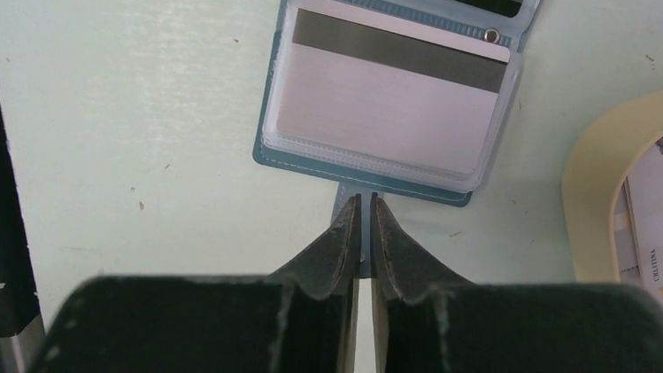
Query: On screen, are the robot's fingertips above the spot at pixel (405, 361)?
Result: yes
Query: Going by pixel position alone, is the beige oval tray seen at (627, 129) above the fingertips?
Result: yes
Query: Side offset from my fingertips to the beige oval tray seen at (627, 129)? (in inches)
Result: 4.1 to the right
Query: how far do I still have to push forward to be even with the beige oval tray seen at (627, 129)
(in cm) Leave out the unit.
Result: 2.2
